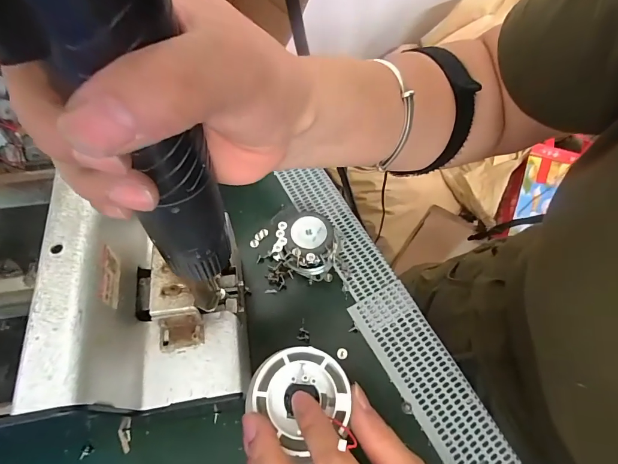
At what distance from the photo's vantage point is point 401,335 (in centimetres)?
29.5

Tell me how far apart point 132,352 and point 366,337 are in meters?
0.18

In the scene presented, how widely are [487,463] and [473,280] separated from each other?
6.50 inches

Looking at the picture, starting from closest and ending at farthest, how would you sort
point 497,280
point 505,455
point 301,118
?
point 301,118, point 505,455, point 497,280

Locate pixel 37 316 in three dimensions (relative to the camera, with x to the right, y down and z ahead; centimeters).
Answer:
(-11.4, 3.6, 14.9)

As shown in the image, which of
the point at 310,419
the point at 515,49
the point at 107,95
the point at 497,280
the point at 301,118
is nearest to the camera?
the point at 107,95

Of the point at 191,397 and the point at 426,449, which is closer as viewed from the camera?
the point at 191,397

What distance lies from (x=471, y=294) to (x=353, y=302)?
0.13 metres

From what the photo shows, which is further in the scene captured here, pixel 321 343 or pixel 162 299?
pixel 321 343

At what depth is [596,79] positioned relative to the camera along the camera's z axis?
18.9cm

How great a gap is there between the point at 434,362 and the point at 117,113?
0.28m

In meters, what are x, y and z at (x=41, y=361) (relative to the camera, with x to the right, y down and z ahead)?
(-0.106, 0.051, 0.141)

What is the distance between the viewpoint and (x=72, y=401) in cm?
13.7

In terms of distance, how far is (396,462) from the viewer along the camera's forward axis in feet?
0.60

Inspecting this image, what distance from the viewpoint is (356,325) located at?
11.77 inches

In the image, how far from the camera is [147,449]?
0.25 meters

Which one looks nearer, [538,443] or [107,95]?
[107,95]

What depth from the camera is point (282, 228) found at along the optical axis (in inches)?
12.23

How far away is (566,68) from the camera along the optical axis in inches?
7.69

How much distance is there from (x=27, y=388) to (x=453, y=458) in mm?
263

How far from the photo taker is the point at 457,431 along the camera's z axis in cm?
26.3

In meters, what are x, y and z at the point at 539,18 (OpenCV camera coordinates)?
(0.134, -0.124, 0.207)

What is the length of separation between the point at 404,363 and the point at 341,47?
1106 mm
